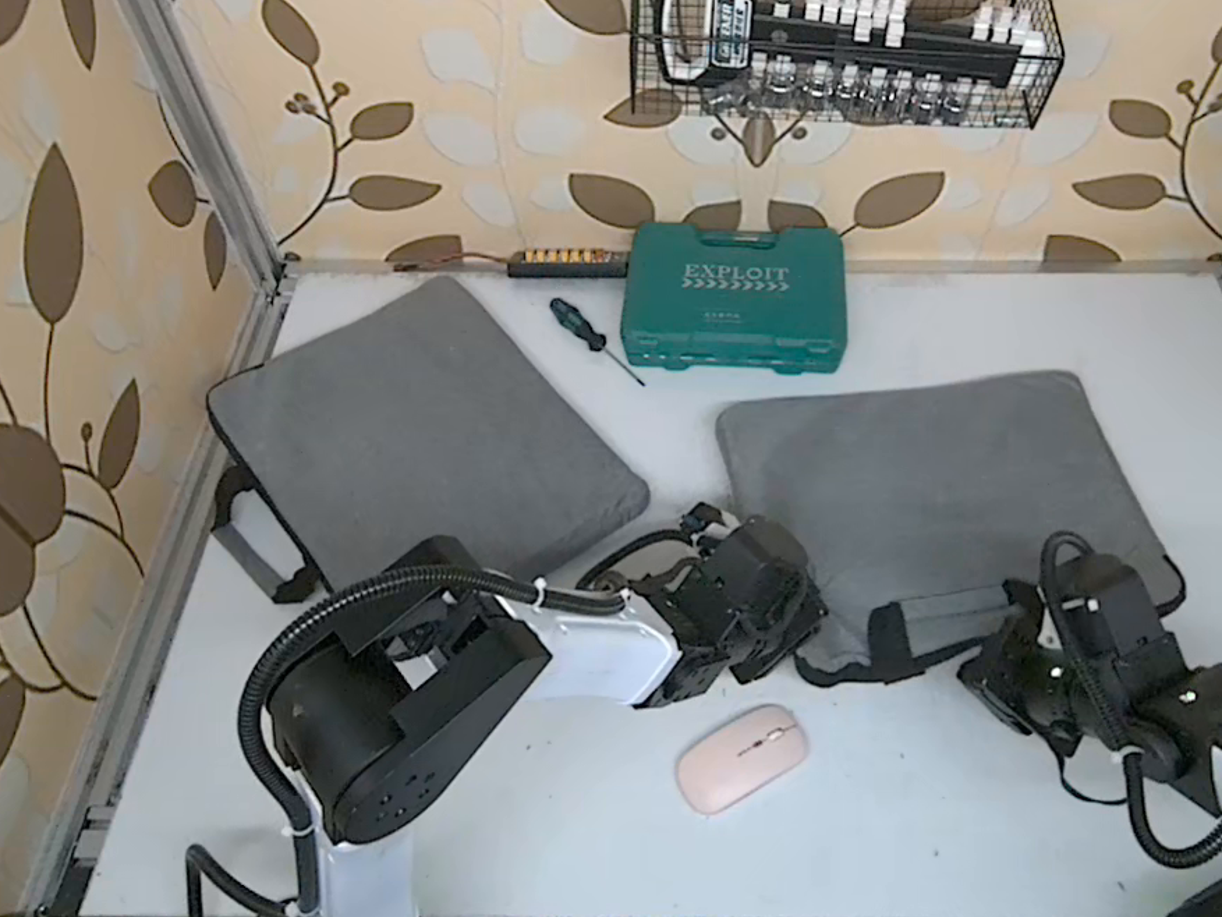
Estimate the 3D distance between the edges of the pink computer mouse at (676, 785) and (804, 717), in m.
0.122
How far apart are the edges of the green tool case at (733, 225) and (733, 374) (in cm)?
20.9
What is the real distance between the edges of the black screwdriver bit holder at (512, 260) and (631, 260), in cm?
14.2
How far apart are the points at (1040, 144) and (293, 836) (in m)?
0.977
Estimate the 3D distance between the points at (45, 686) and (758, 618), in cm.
61.5
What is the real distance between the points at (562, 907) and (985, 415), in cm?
61.4
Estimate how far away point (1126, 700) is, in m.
0.661
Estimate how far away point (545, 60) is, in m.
1.049
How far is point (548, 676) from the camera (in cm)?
51.1
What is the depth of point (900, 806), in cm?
85.8
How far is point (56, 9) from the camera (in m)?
0.891
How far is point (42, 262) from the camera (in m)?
0.846
